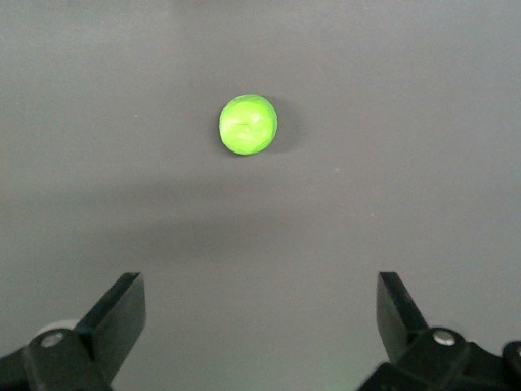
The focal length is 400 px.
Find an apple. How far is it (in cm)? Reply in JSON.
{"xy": [247, 125], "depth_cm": 48.6}
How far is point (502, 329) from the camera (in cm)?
62.8
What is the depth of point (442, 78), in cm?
54.3
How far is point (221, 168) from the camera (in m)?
0.569
